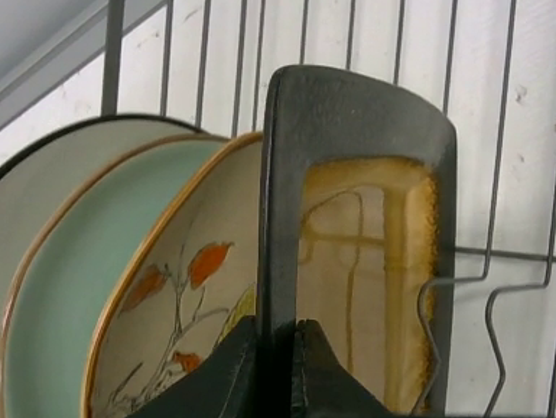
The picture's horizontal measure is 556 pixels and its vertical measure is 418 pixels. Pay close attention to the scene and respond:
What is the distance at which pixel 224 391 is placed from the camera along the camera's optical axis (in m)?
0.092

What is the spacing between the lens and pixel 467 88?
1.054 feet

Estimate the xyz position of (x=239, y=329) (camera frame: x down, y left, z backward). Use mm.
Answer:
(28, 9, -130)

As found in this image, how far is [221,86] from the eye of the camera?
0.400 meters

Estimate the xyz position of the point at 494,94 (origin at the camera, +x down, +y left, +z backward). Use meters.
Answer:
(-0.063, -0.120, -0.314)

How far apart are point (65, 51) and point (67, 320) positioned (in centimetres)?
34.4

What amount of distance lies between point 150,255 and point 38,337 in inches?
2.21

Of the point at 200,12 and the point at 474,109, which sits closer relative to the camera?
the point at 474,109

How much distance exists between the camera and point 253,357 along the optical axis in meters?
0.115

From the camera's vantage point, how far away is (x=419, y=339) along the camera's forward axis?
257 millimetres

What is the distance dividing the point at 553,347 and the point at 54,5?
463 millimetres

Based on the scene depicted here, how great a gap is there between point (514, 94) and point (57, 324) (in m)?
0.256

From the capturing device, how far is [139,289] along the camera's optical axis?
20.3 centimetres

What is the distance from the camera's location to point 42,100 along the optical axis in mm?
491

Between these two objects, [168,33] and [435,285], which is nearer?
[435,285]

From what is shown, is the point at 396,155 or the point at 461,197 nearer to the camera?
the point at 396,155

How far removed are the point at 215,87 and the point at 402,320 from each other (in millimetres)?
226

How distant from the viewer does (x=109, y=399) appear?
7.72 inches

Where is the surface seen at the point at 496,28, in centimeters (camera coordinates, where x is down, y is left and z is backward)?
(-9.9, -12.0, -31.6)

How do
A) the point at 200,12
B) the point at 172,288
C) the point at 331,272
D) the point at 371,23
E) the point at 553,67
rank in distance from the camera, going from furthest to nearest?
the point at 200,12, the point at 371,23, the point at 553,67, the point at 172,288, the point at 331,272

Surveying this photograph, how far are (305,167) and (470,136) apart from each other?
20.4cm

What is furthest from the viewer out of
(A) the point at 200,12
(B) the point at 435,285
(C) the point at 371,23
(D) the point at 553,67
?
(A) the point at 200,12

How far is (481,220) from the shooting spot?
0.312 meters
